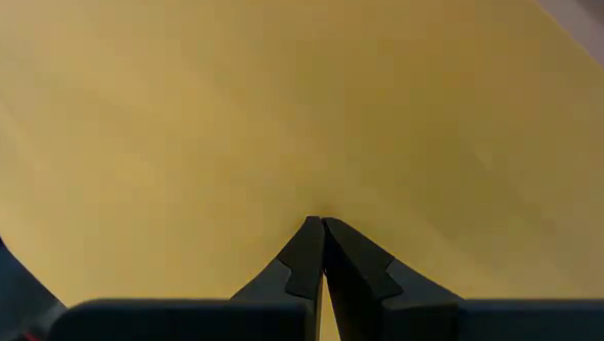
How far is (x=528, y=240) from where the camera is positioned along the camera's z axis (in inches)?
3.60

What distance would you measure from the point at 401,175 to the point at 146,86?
91mm

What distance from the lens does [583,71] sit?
0.240ft

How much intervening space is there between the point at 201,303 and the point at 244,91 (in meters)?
0.079

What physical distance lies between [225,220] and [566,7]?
0.115 meters

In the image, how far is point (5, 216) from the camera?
6.87 inches

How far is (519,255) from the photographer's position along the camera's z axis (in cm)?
9.4

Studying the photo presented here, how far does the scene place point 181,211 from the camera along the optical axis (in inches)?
5.20

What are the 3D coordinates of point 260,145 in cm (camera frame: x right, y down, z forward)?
(-1.4, -0.8, 10.9)

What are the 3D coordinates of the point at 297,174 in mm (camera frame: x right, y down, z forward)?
(-1, 1, 108)

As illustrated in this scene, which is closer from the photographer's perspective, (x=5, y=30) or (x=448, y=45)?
(x=448, y=45)

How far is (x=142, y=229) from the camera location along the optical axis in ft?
0.473

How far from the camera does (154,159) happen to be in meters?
0.126

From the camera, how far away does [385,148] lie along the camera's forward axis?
95 mm

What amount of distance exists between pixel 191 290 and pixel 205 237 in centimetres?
3.2

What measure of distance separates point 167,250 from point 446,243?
112 mm

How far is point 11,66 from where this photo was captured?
0.135m

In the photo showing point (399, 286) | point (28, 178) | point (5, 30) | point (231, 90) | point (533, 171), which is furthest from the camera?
point (28, 178)

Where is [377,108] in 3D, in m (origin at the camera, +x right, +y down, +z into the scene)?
(0.021, -0.017, 0.092)

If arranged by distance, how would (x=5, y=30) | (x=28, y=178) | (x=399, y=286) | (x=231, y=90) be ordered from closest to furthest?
(x=399, y=286) → (x=231, y=90) → (x=5, y=30) → (x=28, y=178)

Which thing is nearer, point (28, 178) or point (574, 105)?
point (574, 105)
